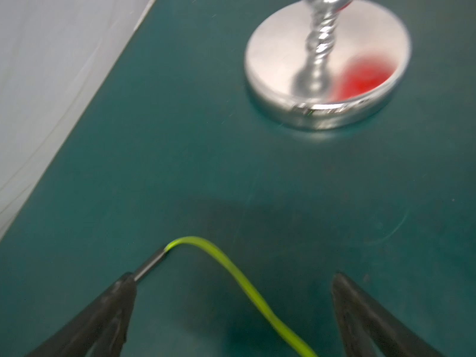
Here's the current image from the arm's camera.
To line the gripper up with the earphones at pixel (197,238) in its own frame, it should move 2.8 centimetres left and 2.7 centimetres down.
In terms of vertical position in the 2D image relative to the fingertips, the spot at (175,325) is further down.
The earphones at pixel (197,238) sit 6.9 centimetres from the gripper's fingertips.
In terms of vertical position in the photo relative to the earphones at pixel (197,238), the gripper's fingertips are further down.
